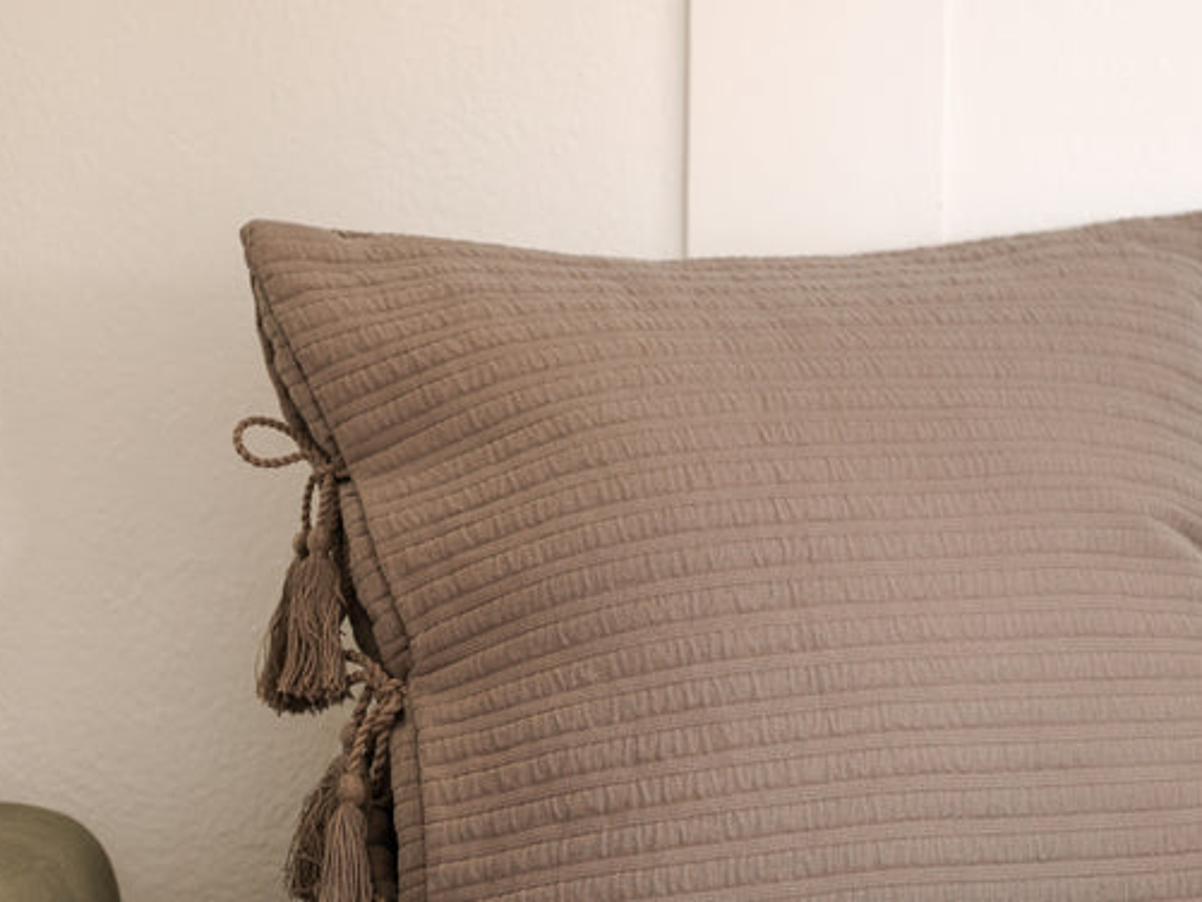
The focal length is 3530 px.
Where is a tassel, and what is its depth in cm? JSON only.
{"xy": [310, 612], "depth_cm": 169.6}
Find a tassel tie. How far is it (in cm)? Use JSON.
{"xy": [346, 824], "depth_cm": 166.9}
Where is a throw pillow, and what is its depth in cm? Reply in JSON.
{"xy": [776, 692], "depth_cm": 160.2}
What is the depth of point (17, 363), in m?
1.939
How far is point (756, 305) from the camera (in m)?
1.722
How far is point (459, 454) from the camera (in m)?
1.660
